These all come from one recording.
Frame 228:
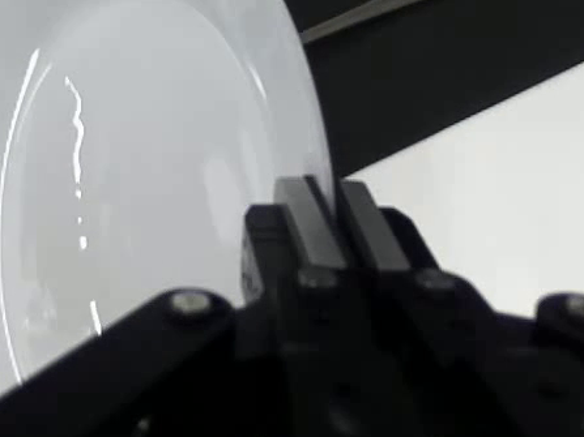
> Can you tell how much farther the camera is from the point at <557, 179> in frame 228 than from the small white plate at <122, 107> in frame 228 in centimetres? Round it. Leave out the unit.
8
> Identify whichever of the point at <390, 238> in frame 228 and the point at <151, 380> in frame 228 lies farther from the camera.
point at <390, 238> in frame 228
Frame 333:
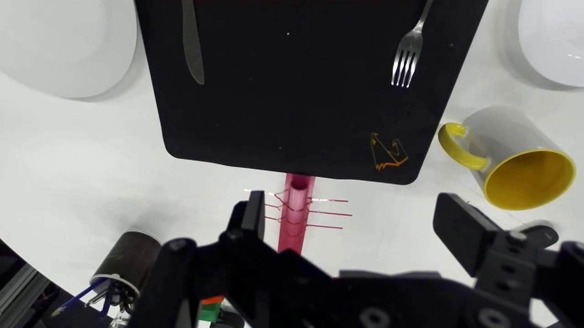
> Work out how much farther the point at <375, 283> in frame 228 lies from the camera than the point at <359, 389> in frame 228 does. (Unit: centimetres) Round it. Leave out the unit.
3
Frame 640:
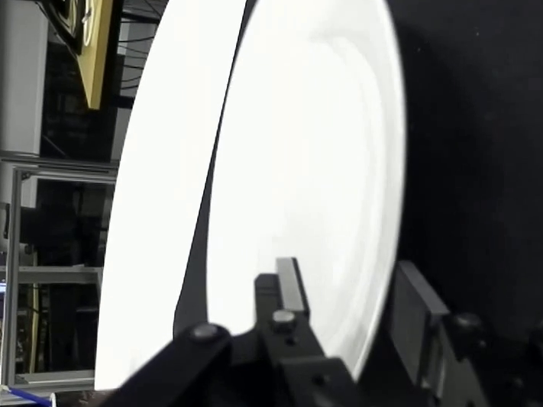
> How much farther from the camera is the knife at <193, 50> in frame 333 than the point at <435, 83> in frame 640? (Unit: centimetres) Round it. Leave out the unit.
16
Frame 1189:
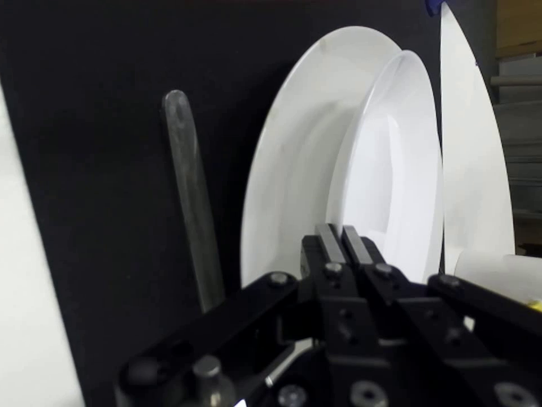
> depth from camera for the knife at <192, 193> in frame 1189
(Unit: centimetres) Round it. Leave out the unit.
17
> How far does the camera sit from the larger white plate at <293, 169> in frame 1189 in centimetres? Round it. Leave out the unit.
20
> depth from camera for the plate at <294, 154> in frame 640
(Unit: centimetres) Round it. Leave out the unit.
30
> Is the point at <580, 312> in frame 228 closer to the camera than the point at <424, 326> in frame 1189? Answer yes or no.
No
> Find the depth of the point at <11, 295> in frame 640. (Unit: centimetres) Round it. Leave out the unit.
171
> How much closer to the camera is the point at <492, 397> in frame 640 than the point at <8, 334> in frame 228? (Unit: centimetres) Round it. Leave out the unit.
18
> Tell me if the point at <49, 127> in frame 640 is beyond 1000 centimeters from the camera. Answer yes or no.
No
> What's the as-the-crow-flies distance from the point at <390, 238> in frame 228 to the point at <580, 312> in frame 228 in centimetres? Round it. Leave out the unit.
3
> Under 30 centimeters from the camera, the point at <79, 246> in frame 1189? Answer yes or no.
Yes
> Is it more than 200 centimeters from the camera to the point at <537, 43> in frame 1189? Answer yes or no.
Yes
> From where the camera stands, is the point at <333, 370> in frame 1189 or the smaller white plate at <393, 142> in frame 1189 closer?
point at <333, 370> in frame 1189
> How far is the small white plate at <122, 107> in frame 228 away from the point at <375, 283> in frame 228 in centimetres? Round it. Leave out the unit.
13
